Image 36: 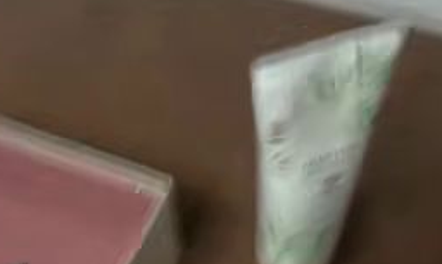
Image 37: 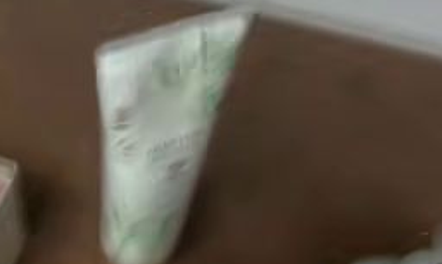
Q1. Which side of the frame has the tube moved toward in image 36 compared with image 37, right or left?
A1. right

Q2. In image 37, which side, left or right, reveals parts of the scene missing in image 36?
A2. right

